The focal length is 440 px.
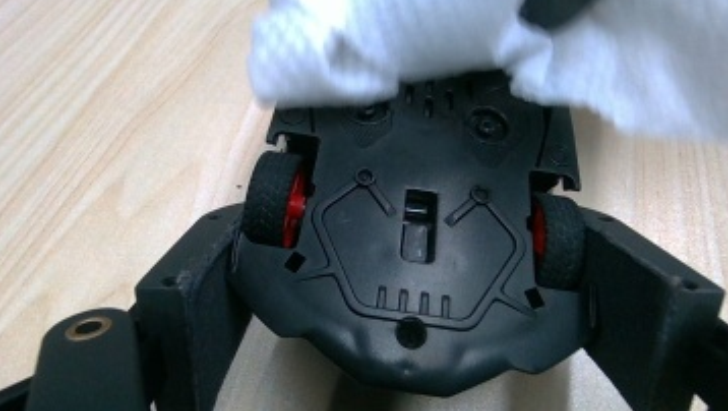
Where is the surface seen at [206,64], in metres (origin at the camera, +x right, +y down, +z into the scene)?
(-0.059, -0.053, 0.165)

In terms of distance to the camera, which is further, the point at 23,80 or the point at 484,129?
the point at 23,80

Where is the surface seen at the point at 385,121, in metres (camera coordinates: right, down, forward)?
(0.004, -0.017, 0.087)

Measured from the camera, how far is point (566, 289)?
0.079 meters

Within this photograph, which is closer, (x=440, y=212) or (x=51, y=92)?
(x=440, y=212)

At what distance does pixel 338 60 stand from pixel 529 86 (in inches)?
1.53

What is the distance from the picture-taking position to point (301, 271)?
75 millimetres

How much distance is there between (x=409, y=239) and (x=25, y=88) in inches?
6.72

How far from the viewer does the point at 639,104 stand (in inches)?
3.93

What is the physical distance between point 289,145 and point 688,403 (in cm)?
7.9

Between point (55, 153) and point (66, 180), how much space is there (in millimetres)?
13

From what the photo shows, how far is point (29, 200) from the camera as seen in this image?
0.461ft

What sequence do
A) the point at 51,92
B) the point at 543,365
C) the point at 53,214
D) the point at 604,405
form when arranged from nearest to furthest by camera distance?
the point at 543,365
the point at 604,405
the point at 53,214
the point at 51,92

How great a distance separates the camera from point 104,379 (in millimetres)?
52

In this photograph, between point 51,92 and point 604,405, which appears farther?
point 51,92

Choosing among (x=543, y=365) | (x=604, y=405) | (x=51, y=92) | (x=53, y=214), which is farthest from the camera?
(x=51, y=92)

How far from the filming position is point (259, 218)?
7.9cm

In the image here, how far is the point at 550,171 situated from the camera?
84 millimetres

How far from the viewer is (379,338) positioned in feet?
0.228

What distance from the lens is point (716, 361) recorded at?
61mm

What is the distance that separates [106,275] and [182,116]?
5.9 cm

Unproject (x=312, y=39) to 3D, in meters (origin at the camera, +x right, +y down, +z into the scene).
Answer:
(-0.010, -0.033, 0.086)
